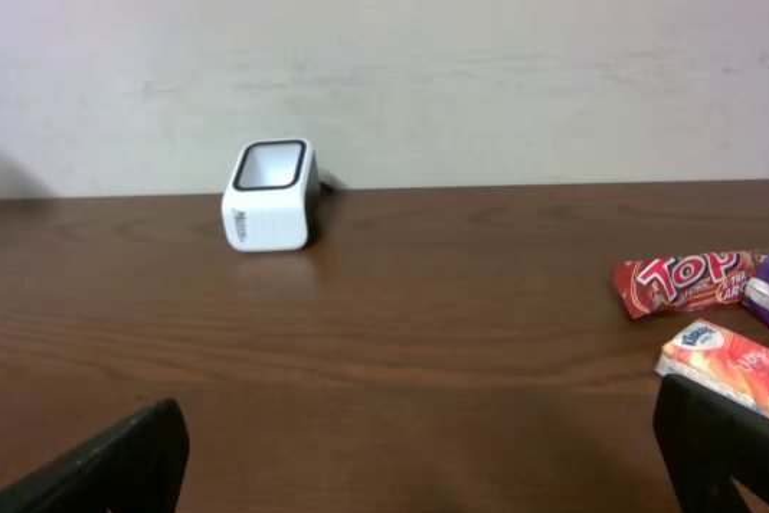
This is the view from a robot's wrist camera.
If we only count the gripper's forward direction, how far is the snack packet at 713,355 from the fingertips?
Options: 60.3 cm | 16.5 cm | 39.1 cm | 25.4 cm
16.5 cm
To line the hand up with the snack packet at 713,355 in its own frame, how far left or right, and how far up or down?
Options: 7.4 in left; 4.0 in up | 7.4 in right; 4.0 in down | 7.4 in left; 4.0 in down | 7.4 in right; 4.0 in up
7.4 in right; 4.0 in down
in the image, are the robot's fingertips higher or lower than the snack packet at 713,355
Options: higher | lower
lower
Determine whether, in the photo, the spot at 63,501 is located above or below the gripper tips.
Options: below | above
below
